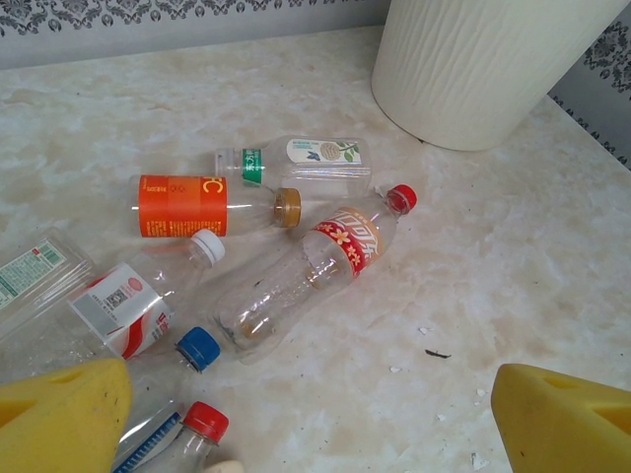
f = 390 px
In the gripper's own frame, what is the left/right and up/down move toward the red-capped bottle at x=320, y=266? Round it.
The sideways and vertical offset from the gripper's axis to the red-capped bottle at x=320, y=266 is 1 centimetre to the right and 10 centimetres down.
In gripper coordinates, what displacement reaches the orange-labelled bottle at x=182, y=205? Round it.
Go 11 centimetres to the left, 5 centimetres down and 25 centimetres forward.
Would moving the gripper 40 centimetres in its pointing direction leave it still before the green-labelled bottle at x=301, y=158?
no
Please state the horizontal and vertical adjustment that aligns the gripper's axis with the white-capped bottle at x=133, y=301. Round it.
The alignment correction needed for the white-capped bottle at x=133, y=301 in the gripper's own frame is 13 centimetres to the left and 9 centimetres down.
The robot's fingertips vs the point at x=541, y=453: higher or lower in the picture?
The robot's fingertips are higher in the picture.
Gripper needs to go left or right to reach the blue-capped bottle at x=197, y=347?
Should be left.
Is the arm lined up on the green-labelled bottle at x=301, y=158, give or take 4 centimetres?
yes
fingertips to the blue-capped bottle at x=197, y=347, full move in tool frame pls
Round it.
In the end effector's own frame, reaching the blue-capped bottle at x=197, y=347 takes a move of 9 centimetres to the left, 13 centimetres down and 16 centimetres forward.
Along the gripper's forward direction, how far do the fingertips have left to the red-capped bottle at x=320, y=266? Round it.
Around 23 centimetres forward.
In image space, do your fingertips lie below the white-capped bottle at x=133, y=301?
Yes.
